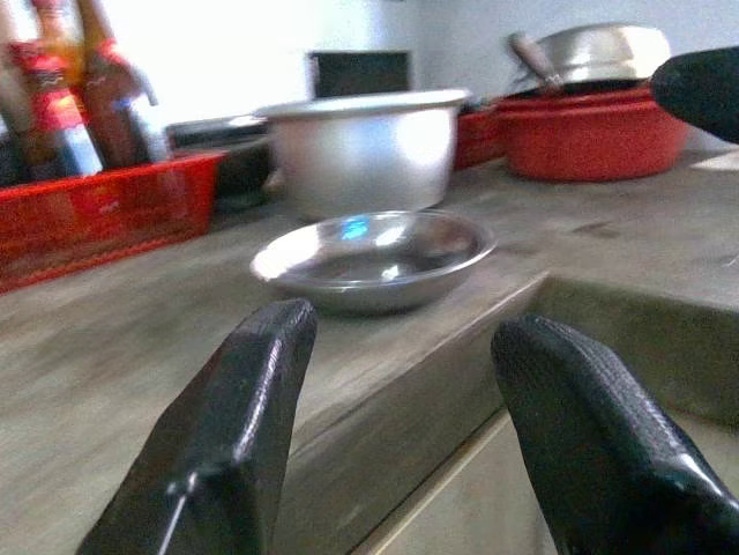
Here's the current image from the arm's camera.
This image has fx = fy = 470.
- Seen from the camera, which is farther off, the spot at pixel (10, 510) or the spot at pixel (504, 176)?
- the spot at pixel (504, 176)
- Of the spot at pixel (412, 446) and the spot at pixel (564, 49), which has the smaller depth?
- the spot at pixel (412, 446)
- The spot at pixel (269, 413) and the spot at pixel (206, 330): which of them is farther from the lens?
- the spot at pixel (206, 330)
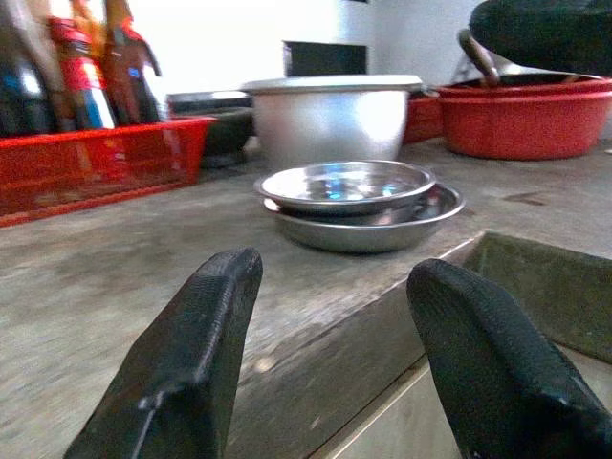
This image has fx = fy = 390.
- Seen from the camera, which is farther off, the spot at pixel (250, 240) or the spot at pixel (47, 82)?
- the spot at pixel (47, 82)
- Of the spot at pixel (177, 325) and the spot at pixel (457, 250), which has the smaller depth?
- the spot at pixel (177, 325)
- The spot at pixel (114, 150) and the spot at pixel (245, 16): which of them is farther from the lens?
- the spot at pixel (245, 16)
